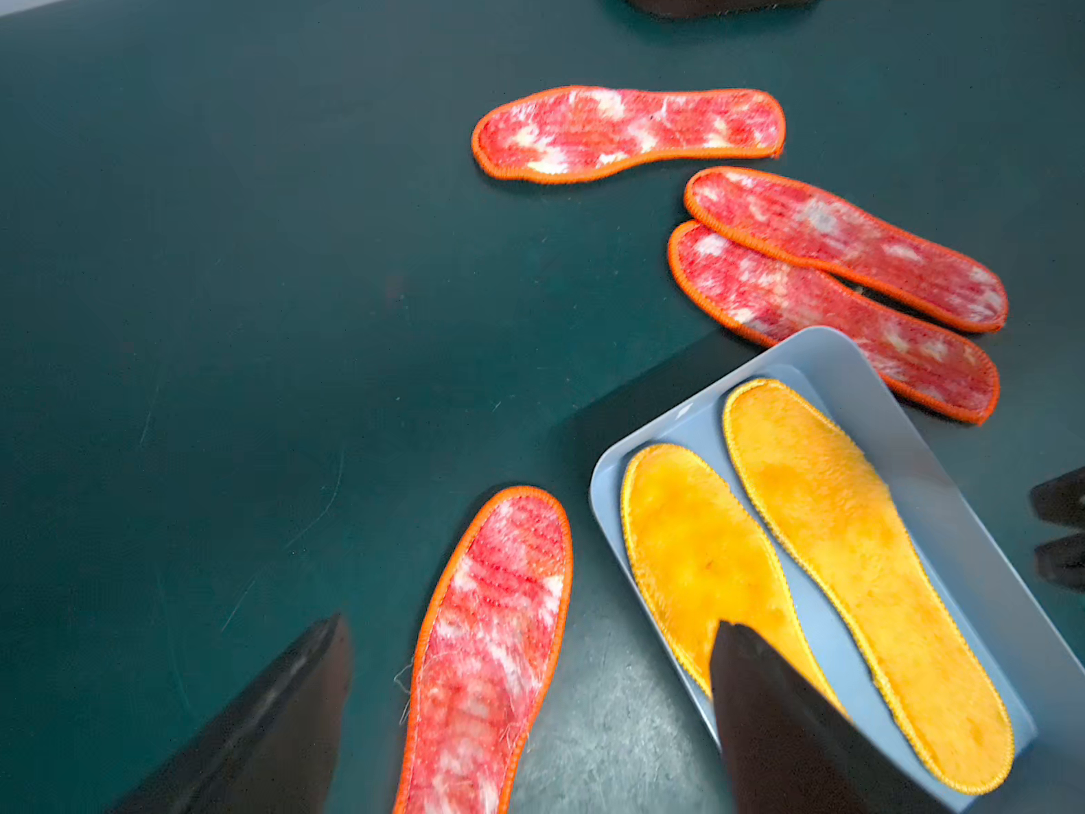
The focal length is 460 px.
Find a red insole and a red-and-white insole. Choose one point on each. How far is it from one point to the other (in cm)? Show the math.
Red insole: pixel (766, 297), depth ≈ 31.5 cm
Red-and-white insole: pixel (775, 215), depth ≈ 33.0 cm
Gap across the image ≈ 6.0 cm
Depth gap = 33.0 - 31.5 = 1.5 cm
Total distance = sqrt(gap across the image^2 + depth gap^2) = sqrt(6.0^2 + 1.5^2) = 6.2 cm
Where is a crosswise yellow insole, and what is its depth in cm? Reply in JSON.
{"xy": [821, 497], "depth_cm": 27.4}
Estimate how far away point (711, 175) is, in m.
0.334
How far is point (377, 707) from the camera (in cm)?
24.1
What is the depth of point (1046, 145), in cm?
38.2
